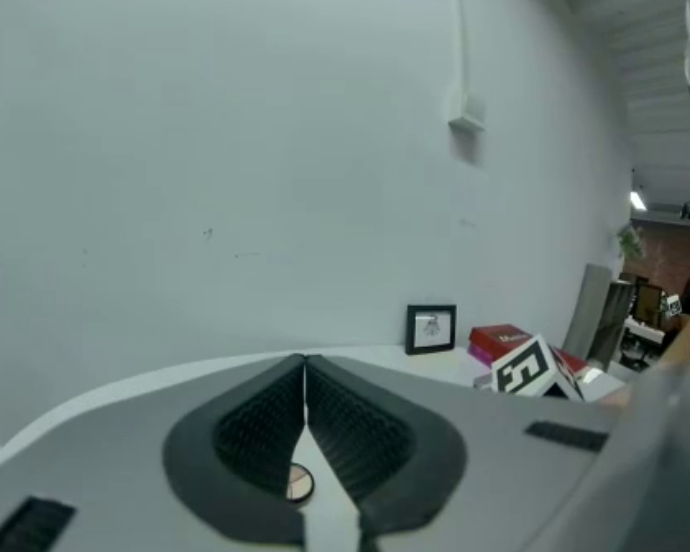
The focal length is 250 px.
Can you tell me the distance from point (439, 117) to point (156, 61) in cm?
60.1

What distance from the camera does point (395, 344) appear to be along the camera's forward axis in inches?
24.01

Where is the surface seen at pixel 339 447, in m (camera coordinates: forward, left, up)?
(0.094, 0.000, -0.070)

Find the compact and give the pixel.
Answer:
[299,482]

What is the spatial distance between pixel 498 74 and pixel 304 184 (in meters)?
0.664

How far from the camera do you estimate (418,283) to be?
0.586 meters

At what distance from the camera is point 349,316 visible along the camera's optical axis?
54.0 cm

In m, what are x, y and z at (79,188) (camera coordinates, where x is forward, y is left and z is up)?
(0.270, 0.470, 0.143)

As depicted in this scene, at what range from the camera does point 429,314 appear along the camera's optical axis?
1.986ft

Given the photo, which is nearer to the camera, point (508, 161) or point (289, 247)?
point (289, 247)

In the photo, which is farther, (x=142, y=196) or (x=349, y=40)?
(x=349, y=40)

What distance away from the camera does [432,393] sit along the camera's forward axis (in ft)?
0.266

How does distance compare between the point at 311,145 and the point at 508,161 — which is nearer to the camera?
the point at 311,145

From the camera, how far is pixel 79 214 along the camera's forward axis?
283 mm

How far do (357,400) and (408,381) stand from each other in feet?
0.069

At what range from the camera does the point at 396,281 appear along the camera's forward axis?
56.2cm

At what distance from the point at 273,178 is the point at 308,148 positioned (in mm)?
86

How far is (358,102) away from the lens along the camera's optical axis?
16.50 inches
